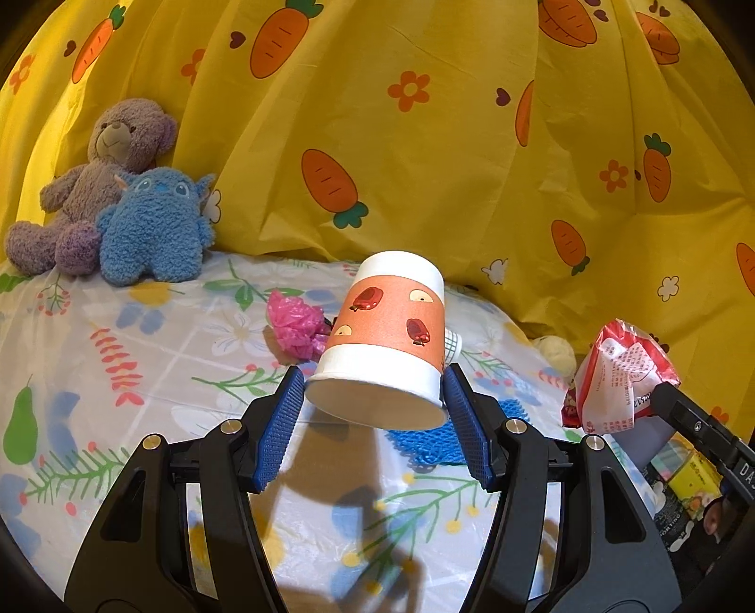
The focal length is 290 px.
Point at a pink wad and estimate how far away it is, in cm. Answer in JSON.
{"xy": [300, 326], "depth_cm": 27.0}
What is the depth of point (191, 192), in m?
0.369
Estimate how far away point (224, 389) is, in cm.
22.3
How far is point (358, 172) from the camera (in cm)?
48.0
